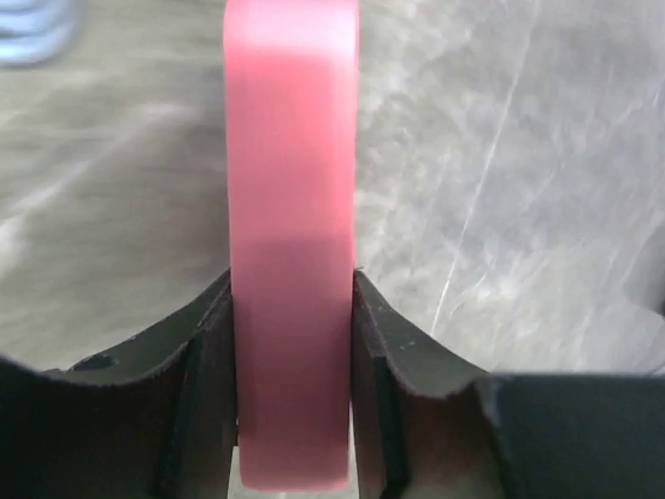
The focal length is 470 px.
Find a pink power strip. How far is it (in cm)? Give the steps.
Pixel: (290, 43)
Edge pixels: (230, 240), (352, 240)
Apparent size = 352 - 230 = 122 px
True size ≈ 2.8 cm
Distance from the camera = focal length · true size / apparent size = 470 · 2.8 / 122 = 10.8 cm
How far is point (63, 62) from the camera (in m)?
0.176
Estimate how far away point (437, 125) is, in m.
0.291
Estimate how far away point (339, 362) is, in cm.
11.4
